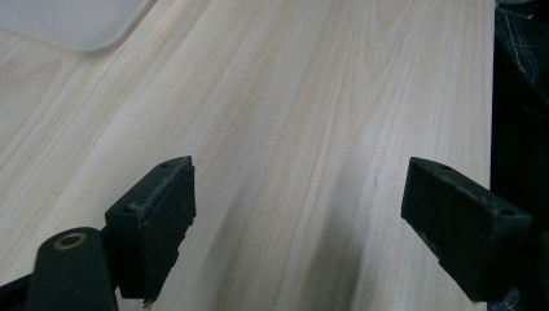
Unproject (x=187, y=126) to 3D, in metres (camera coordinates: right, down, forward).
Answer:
(-0.045, -0.015, 0.144)

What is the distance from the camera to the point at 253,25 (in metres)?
0.173

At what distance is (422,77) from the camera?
0.164 metres

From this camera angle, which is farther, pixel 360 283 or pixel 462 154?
pixel 462 154

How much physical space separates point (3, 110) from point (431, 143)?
0.221 metres

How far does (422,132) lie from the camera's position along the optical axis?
0.149 m

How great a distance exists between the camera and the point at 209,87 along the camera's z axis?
154mm

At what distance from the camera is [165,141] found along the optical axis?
140mm

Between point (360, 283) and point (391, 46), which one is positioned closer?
point (360, 283)

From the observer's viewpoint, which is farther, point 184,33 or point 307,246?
point 184,33

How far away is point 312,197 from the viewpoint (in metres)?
0.133

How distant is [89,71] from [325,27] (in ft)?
0.457

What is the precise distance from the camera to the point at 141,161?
135 millimetres

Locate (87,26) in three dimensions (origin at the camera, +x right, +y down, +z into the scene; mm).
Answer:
(-110, -76, 164)

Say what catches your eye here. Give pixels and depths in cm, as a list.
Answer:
- translucent box [70, 21]: 16.5 cm
- table [311, 97]: 15.4 cm

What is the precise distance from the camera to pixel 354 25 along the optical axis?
0.178 m

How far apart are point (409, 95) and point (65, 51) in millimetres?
197

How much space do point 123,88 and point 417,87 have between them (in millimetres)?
164
